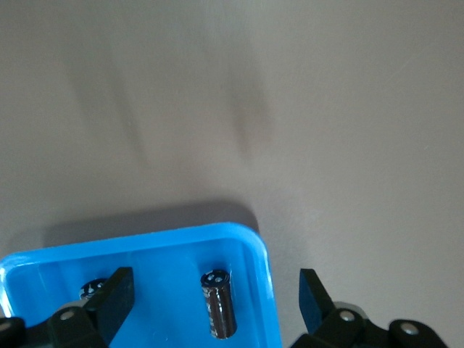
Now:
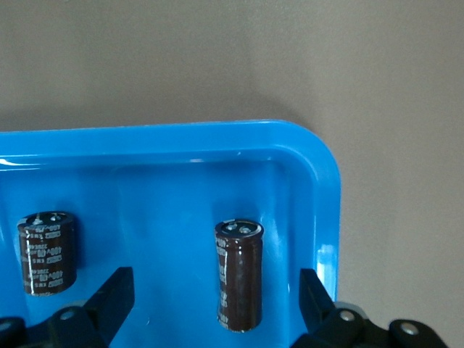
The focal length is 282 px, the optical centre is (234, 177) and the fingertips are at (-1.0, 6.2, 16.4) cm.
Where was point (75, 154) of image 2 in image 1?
[109, 254]
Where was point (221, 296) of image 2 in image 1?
[209, 320]
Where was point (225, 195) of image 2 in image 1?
[204, 256]
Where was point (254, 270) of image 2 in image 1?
[227, 302]
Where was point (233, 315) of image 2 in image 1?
[218, 330]
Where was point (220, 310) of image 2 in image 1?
[210, 328]
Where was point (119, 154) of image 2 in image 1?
[135, 250]
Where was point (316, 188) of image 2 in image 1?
[254, 255]
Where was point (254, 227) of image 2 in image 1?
[224, 275]
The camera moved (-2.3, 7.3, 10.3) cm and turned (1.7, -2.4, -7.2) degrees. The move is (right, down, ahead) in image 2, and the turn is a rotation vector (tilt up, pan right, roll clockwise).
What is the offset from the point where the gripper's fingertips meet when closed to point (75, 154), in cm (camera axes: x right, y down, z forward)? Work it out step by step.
In image 1: (109, 254)
Lens distortion: small
Corrected for the turn = (109, 254) rotated by (-1.7, 2.4, 7.2) degrees = (113, 246)
Shift in y = 246 − 154 = 92 px
Pixels from centre = 246 − 177 = 69 px
Depth = (focal length × move down − pixels from centre × move ahead) ÷ shift = (282 × 7.3 − 69 × 10.3) ÷ 92 = (2058.6 − 710.7) ÷ 92 = 1347.9 ÷ 92 = 14.7 cm
Right of the camera = (x − centre x) × depth ÷ focal length = (75 − 234) × 14.7 ÷ 282 = -8.3 cm
Down from the camera = (y − centre y) × depth ÷ focal length = (154 − 177) × 14.7 ÷ 282 = -1.2 cm
From the fingertips = (right, down, depth) − fingertips = (-8.3, -1.2, 14.7) − (-1.0, 6.2, 16.4) = (-7.3, -7.4, -1.7) cm
Would the fingertips close on that exact spot? no
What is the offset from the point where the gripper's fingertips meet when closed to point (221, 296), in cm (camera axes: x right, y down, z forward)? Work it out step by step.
In image 1: (209, 320)
Lens distortion: small
Corrected for the turn = (209, 320) rotated by (-1.7, 2.4, 7.2) degrees = (202, 326)
Shift in y = 326 − 296 = 30 px
Pixels from centre = 326 − 177 = 149 px
Depth = (focal length × move down − pixels from centre × move ahead) ÷ shift = (282 × 7.3 − 149 × 10.3) ÷ 30 = (2058.6 − 1534.7) ÷ 30 = 523.9 ÷ 30 = 17.5 cm
Right of the camera = (x − centre x) × depth ÷ focal length = (221 − 234) × 17.5 ÷ 282 = -0.8 cm
Down from the camera = (y − centre y) × depth ÷ focal length = (296 − 177) × 17.5 ÷ 282 = 7.4 cm
From the fingertips = (right, down, depth) − fingertips = (-0.8, 7.4, 17.5) − (-1.0, 6.2, 16.4) = (0.2, 1.2, 1.1) cm
Would the fingertips close on that exact spot? maybe
